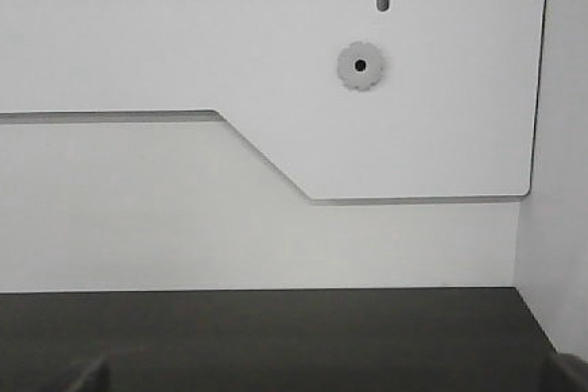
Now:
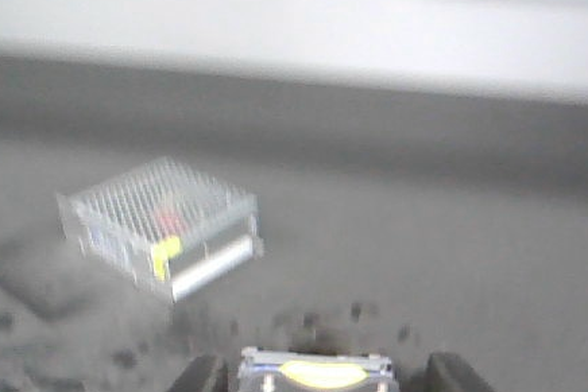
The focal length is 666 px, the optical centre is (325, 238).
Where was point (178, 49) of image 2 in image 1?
[66, 275]
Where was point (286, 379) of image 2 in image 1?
moved
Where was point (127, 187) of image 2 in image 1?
out of view
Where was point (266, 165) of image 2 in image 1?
out of view
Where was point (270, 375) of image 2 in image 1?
moved
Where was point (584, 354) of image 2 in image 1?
out of view
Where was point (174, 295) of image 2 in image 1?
out of view
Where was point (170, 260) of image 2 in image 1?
out of view
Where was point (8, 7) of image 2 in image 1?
out of view
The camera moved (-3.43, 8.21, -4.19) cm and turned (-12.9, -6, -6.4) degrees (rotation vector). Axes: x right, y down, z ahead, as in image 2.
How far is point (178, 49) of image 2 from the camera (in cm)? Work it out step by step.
Match in image 1: (66, 275)
Lens distortion: small
Without the rotation = (66, 275) rotated by (12.9, 6, 6.4) degrees = (146, 100)
Parallax in y = 100 - 49 = 51 px
Pixels from centre = 100 - 238 = -138 px
Depth = (focal length × move down - pixels from centre × move ahead) / parallax = (666 × 8.21 - (-138) × (-4.19)) / 51 = (5467.86 - 578.22) / 51 = 4889.64 / 51 = 95.9 cm
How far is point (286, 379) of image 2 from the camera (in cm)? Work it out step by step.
Match in image 1: it moved, so can't triangulate
Estimated depth ≈ 10.4 cm
